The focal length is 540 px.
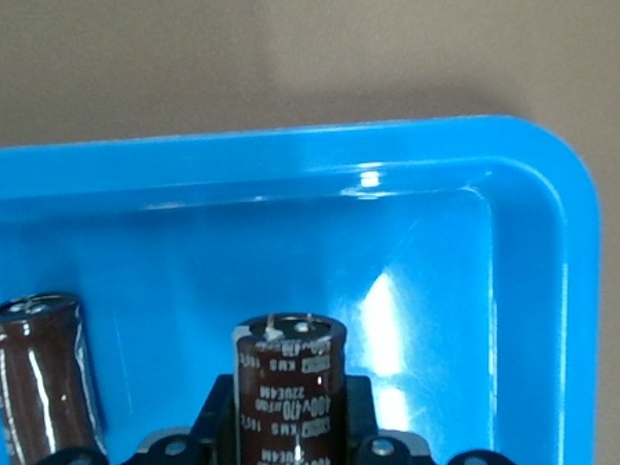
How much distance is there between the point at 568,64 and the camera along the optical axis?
18.6 cm

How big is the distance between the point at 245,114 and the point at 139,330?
86mm

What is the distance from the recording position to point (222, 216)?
0.618 feet

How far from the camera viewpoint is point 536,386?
0.613 ft

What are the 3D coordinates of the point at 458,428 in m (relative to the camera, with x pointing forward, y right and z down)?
(0.210, 0.059, 0.077)

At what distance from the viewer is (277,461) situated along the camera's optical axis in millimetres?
128

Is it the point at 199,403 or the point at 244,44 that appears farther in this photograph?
the point at 199,403

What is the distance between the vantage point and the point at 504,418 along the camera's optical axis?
205 millimetres

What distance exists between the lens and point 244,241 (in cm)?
19.1

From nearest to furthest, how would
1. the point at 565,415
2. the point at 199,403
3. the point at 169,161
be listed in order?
the point at 169,161 < the point at 565,415 < the point at 199,403

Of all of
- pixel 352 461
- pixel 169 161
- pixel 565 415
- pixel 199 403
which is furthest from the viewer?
pixel 199 403

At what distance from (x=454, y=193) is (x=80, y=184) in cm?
12.3

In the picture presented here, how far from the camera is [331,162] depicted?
6.08 inches

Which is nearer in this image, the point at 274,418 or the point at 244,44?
the point at 274,418

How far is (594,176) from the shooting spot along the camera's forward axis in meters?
0.19

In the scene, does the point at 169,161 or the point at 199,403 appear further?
the point at 199,403

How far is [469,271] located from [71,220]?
143 mm

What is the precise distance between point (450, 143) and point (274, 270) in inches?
3.01

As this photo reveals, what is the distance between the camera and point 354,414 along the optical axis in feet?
0.45

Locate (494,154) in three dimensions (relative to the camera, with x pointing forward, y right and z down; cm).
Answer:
(15.7, 5.5, -2.3)

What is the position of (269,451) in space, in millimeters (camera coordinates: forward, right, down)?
(128, -10, 52)

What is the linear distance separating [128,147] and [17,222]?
6.3cm

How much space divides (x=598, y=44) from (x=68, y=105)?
185mm
